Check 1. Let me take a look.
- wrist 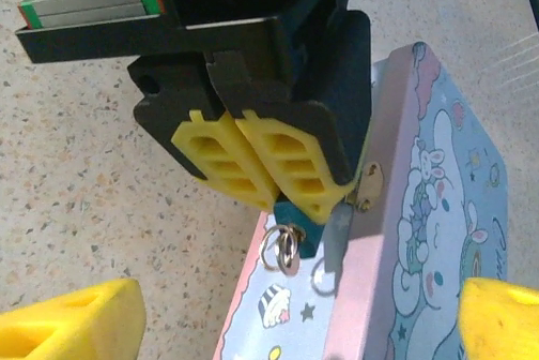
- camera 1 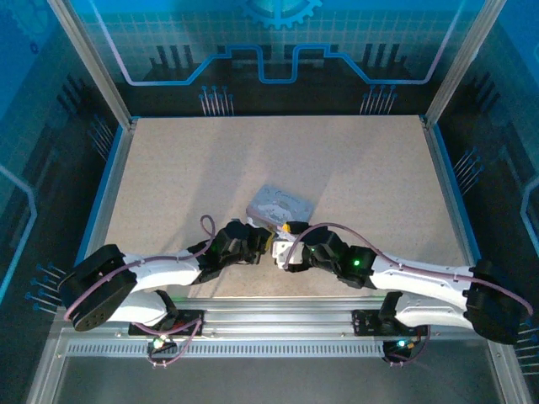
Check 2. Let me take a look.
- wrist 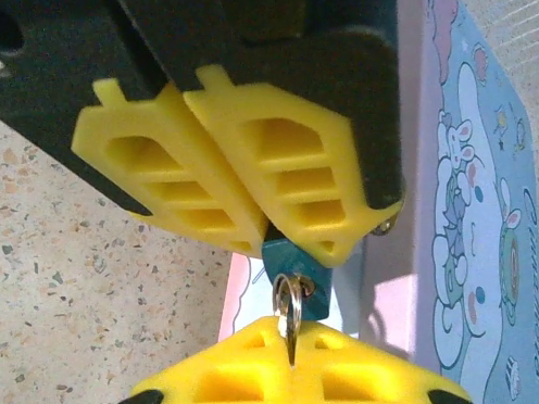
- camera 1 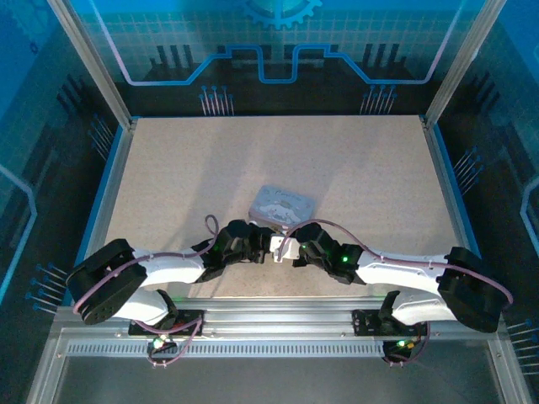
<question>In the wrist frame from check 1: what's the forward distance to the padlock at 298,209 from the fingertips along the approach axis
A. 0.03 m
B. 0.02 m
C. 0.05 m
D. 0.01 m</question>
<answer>C.</answer>
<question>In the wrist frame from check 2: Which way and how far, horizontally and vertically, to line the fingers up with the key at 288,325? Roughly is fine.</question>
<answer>0.00 m left / 0.01 m up.</answer>
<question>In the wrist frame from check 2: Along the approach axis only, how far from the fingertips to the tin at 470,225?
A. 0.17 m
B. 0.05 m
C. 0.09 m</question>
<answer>B.</answer>
